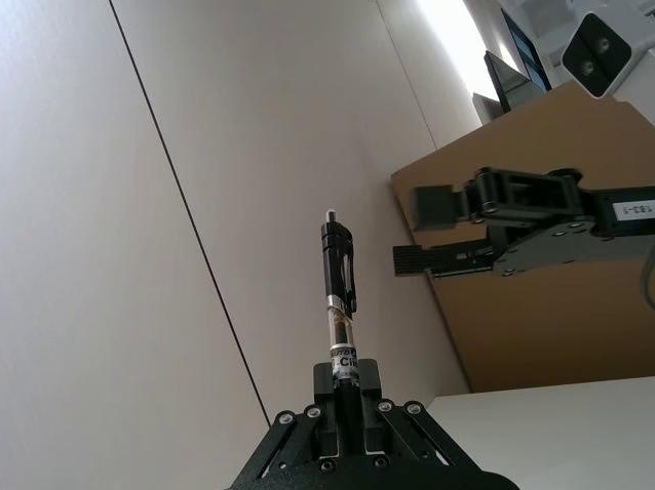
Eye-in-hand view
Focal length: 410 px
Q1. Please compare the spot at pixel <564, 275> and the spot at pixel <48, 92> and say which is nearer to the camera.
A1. spot at pixel <48, 92>

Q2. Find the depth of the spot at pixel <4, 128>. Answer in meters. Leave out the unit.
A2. 0.438

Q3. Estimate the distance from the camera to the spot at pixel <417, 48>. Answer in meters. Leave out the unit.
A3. 1.398

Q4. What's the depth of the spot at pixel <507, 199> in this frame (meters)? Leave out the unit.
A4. 0.169

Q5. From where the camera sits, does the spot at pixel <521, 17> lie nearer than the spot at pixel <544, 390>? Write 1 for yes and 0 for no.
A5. 0

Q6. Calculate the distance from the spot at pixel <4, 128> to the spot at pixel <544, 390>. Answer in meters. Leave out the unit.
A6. 0.914

